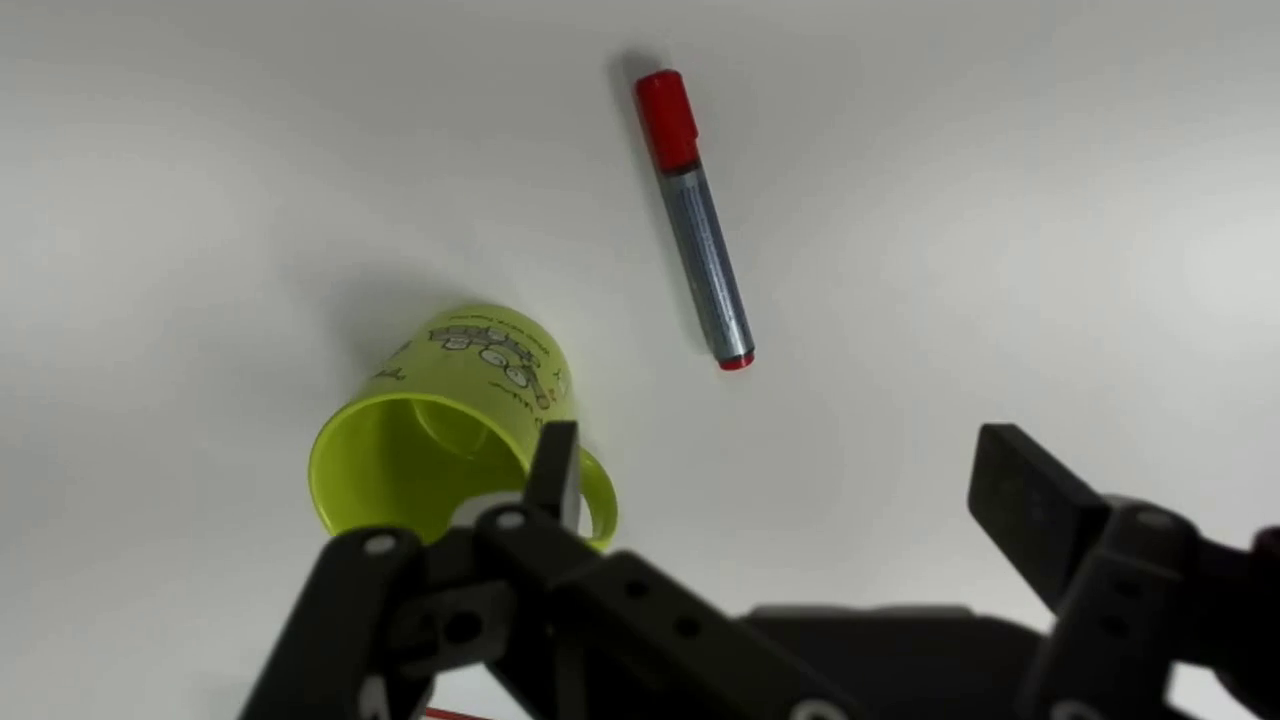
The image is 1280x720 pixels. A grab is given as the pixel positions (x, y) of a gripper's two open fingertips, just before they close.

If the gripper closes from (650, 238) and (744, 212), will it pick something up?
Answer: Yes

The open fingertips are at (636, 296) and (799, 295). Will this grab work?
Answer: Yes

